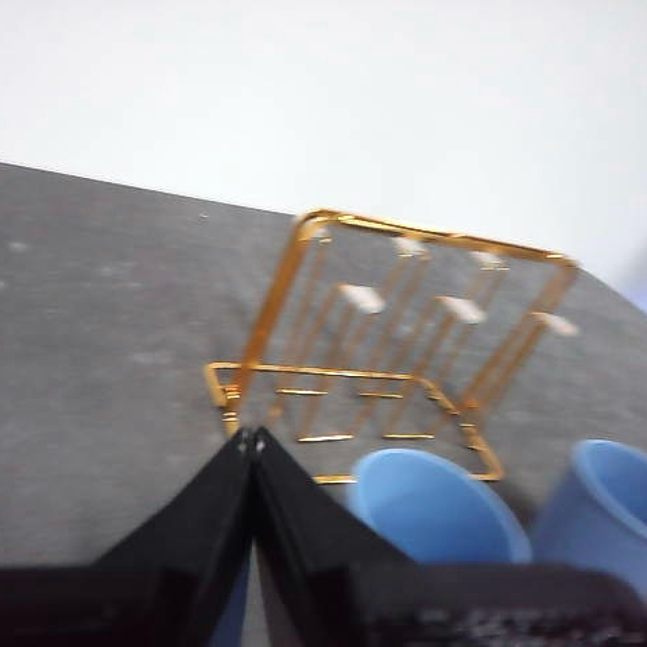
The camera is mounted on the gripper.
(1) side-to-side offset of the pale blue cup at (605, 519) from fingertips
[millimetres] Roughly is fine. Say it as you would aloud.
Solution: Right: one hundred ninety-four millimetres
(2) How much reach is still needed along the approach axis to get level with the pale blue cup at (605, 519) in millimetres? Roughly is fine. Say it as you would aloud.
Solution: One hundred sixty-two millimetres
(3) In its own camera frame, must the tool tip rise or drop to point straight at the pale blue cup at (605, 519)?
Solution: Down
